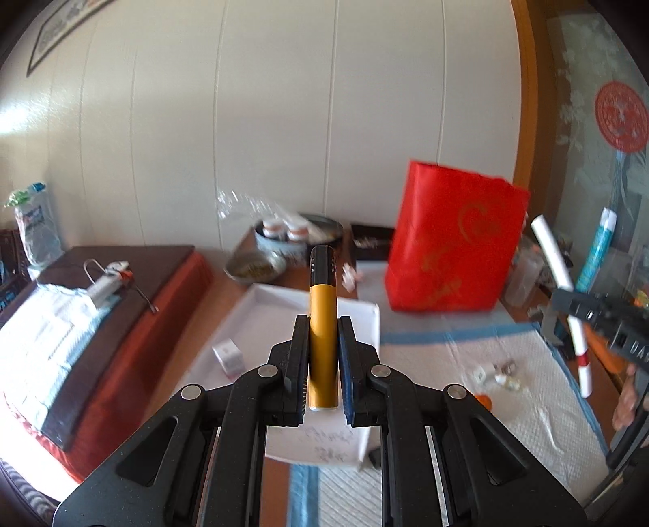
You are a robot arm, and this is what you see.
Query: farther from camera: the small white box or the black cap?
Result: the small white box
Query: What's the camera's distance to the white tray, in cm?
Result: 49.2 centimetres
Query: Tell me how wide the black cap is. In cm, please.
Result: 1.3 centimetres
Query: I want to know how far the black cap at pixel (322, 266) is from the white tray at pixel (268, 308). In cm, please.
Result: 38.8 centimetres
